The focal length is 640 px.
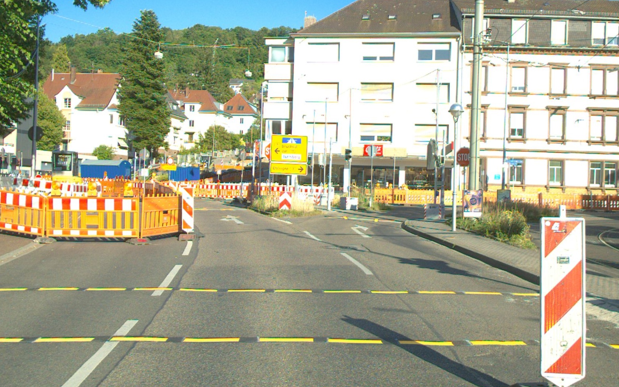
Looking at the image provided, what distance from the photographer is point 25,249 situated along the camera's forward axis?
1341cm

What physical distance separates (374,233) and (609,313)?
465 inches

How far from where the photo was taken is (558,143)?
1872 inches

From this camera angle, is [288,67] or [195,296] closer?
[195,296]

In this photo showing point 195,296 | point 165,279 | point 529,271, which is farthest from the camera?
point 529,271

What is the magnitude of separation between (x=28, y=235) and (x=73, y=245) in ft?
6.37

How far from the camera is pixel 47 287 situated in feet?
29.7

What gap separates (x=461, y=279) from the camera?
33.3ft

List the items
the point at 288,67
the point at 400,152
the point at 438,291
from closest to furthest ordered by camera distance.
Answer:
1. the point at 438,291
2. the point at 400,152
3. the point at 288,67

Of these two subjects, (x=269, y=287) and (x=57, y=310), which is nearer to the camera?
(x=57, y=310)

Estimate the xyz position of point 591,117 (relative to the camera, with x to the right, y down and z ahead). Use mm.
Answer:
(21193, -5422, 47622)

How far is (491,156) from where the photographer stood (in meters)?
47.6

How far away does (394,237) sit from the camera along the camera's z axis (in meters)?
18.4

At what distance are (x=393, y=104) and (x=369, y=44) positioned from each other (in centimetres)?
487

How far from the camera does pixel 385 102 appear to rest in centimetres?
4851

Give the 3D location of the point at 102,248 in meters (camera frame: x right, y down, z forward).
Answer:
(-4.54, 1.15, 14.00)

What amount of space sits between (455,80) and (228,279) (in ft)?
133

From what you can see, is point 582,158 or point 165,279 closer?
point 165,279

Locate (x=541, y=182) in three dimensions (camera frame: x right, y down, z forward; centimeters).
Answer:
(1736, -75, 4758)

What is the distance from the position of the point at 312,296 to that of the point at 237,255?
180 inches

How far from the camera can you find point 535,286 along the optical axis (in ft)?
31.9

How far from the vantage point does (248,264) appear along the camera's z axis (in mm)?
11585

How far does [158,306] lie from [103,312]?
2.16 feet
